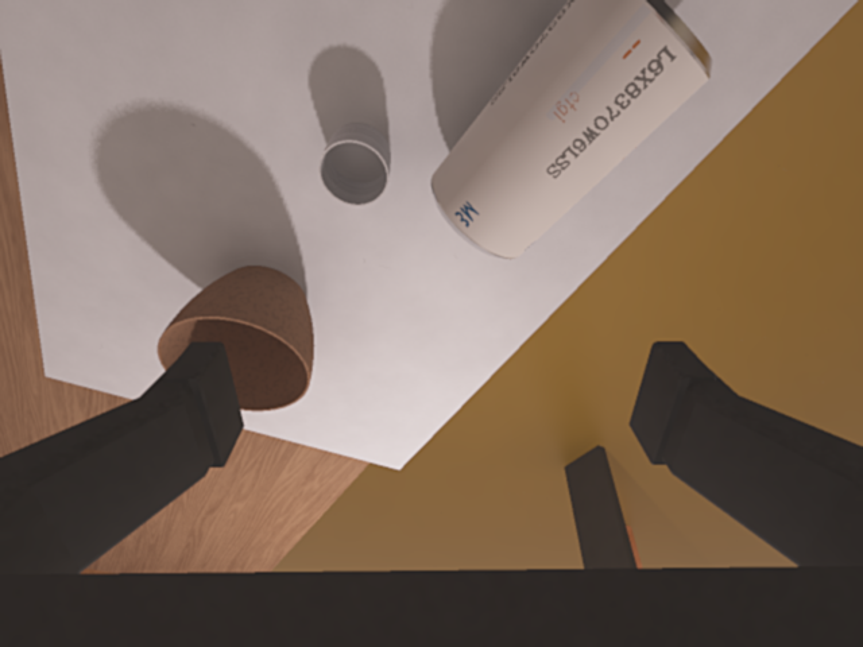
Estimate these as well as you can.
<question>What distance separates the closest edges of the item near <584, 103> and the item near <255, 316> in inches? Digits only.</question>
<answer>4.8</answer>
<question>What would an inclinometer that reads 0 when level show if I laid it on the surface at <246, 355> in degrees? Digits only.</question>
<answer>74</answer>
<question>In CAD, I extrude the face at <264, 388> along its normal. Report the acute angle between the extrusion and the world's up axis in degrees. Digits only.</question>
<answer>82</answer>
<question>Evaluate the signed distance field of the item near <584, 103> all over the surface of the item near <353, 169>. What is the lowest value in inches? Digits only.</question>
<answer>0.9</answer>
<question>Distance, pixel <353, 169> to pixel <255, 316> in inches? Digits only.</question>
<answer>4.2</answer>
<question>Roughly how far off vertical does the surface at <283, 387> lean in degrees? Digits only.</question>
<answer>7</answer>
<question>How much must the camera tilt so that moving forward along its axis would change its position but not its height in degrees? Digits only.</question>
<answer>45</answer>
